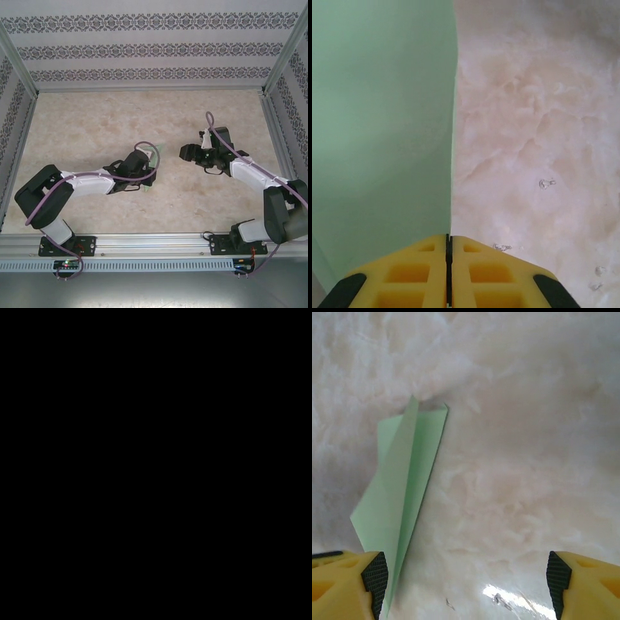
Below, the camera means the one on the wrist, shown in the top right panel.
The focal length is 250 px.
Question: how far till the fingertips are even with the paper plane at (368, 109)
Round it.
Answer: 6 cm

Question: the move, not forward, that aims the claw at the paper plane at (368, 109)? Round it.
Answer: 4 cm to the left, 4 cm up

